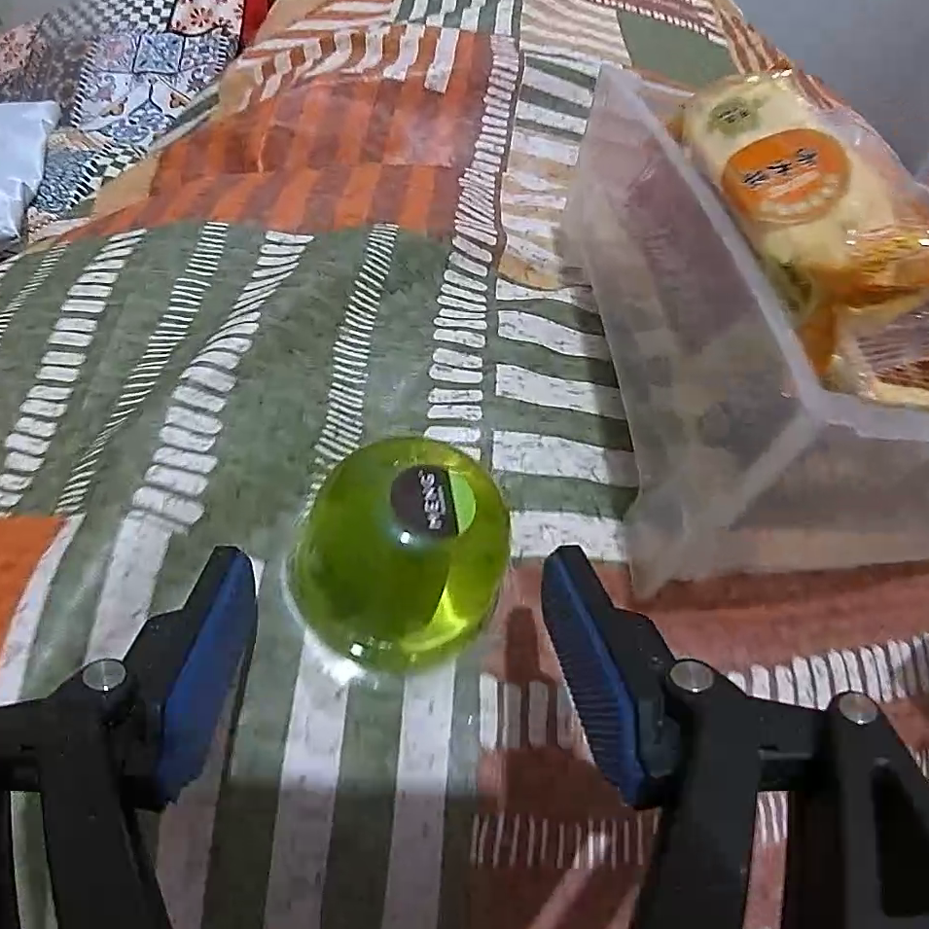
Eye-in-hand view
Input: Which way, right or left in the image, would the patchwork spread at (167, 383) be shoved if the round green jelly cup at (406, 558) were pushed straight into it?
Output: left
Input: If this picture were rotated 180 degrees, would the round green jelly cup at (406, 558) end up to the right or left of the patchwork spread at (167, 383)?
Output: left
